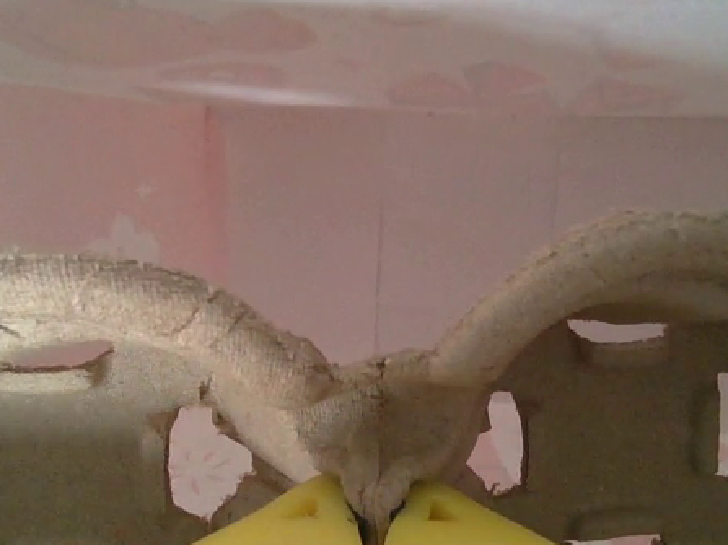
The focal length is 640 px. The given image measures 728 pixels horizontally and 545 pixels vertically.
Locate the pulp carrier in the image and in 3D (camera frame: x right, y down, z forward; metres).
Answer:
(80, 306), at (-0.035, 0.004, 0.080)

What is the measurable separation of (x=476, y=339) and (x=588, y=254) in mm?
18

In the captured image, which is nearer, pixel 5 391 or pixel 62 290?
pixel 62 290

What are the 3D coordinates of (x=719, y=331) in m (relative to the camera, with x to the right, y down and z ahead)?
(0.062, 0.010, 0.110)

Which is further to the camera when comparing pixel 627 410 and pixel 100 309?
pixel 627 410

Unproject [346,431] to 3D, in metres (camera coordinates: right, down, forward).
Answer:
(-0.002, 0.022, 0.087)

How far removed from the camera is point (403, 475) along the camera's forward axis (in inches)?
3.36

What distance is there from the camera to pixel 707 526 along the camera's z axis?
114mm

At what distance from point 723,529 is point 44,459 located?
119mm

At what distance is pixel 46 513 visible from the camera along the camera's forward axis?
0.109 metres

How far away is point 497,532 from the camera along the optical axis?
7.3 centimetres

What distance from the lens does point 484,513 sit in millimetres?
80

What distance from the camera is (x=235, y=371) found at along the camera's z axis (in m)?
0.085

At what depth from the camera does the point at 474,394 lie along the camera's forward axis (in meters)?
0.089

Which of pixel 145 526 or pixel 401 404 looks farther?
pixel 145 526

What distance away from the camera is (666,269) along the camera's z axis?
3.31 inches
